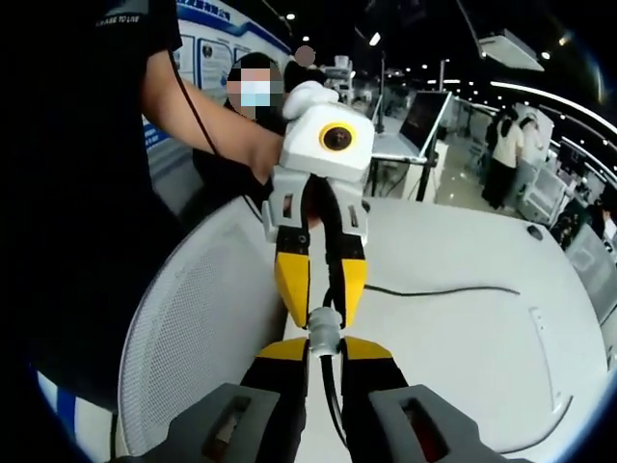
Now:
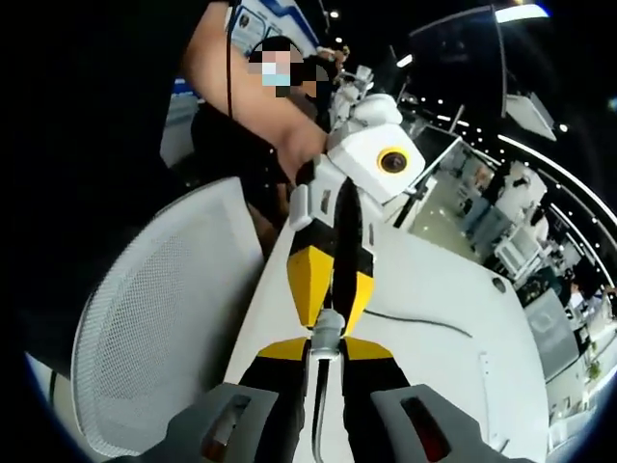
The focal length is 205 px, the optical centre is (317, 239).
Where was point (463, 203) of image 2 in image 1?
[479, 160]
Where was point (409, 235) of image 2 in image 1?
[433, 206]
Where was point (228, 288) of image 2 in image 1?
[263, 302]
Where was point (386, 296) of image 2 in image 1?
[422, 272]
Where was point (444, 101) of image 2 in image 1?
[428, 65]
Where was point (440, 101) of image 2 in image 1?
[424, 66]
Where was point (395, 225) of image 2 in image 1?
[418, 199]
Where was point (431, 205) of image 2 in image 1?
[450, 171]
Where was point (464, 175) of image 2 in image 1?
[472, 132]
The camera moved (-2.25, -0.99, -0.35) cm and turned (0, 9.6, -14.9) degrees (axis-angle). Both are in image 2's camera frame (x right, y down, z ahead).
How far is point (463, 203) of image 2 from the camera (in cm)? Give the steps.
Same point in image 1: (479, 160)
Lens distortion: too large to triangulate
Estimated depth ~ 371.2 cm
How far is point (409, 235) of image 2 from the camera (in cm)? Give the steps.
Same point in image 1: (433, 206)
Lens distortion: too large to triangulate
Estimated depth ~ 67.7 cm
